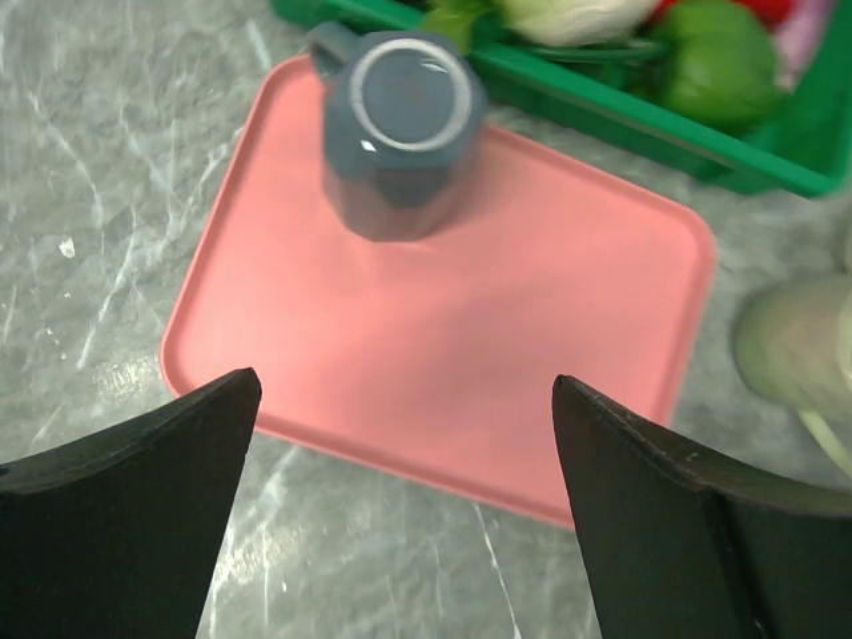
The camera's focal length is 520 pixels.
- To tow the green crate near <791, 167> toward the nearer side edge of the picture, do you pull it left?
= no
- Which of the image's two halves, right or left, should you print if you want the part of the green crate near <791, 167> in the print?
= right
